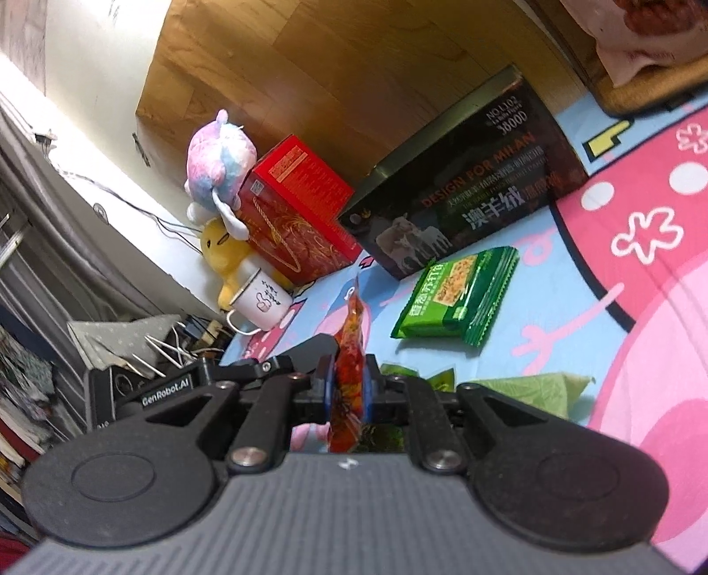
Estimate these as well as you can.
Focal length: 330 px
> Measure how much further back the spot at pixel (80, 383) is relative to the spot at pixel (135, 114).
Around 84.1 cm, I think.
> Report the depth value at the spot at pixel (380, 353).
I'd say 25.1 cm.
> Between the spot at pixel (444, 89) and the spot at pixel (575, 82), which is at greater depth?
The spot at pixel (444, 89) is the farther one.
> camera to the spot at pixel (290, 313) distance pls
Roughly 53.0 cm.
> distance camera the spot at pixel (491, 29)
It's about 26.0 cm away.
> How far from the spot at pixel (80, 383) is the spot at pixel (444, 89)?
Roughly 215.2 cm in a straight line.
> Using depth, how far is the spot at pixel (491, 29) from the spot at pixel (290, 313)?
Just about 49.6 cm.
